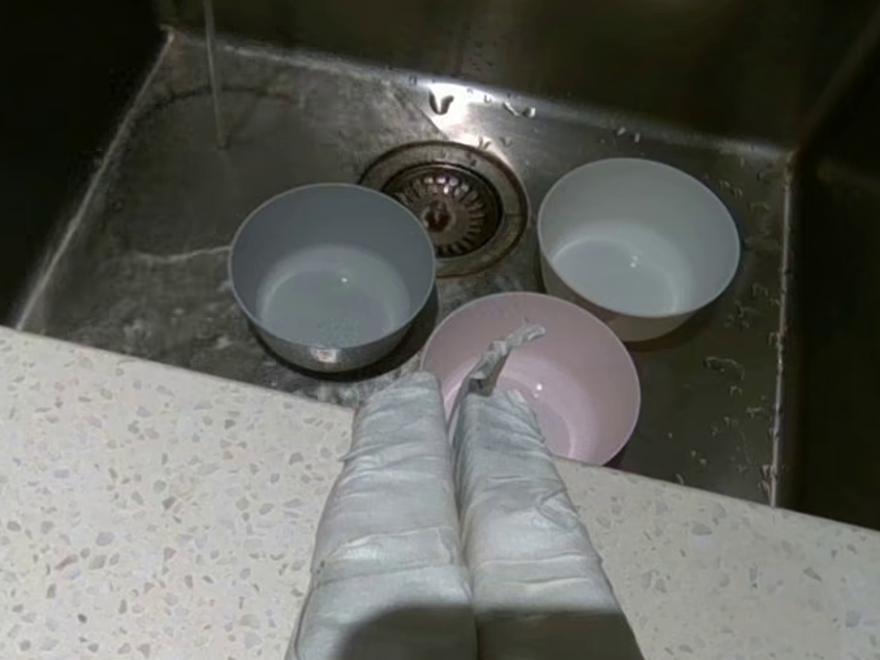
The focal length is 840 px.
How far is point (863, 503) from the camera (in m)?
0.397
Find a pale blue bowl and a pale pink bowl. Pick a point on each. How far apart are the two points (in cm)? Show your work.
Pale blue bowl: at (332, 275), depth: about 52.8 cm
Pale pink bowl: at (555, 371), depth: about 48.7 cm
Difference in the image plane: about 14.5 cm
Depth difference = 52.8 - 48.7 = 4.1 cm
Straight-line distance = sqrt(difference in the image plane^2 + depth difference^2) = sqrt(14.5^2 + 4.1^2) = 15.1 cm
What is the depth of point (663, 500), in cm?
23.2
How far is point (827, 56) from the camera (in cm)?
50.1
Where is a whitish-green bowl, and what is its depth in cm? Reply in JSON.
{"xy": [638, 247], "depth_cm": 53.7}
